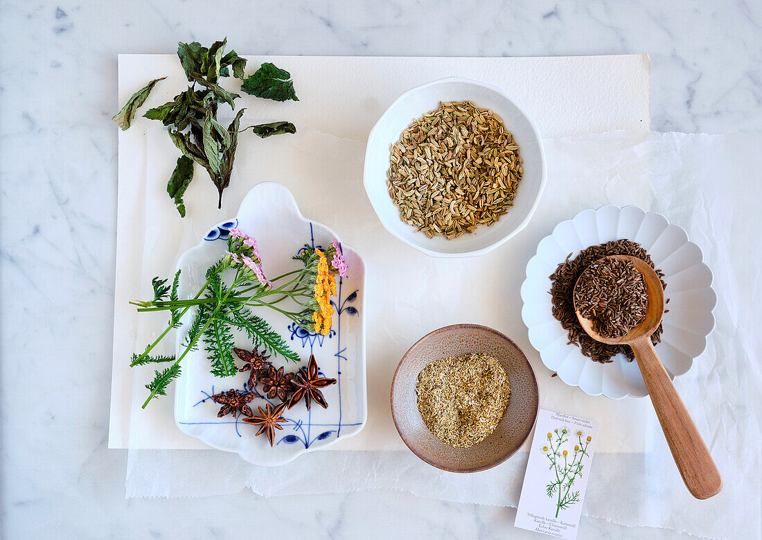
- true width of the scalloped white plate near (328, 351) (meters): 0.14
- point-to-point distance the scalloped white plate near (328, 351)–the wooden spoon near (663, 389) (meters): 0.24
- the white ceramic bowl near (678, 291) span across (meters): 0.14
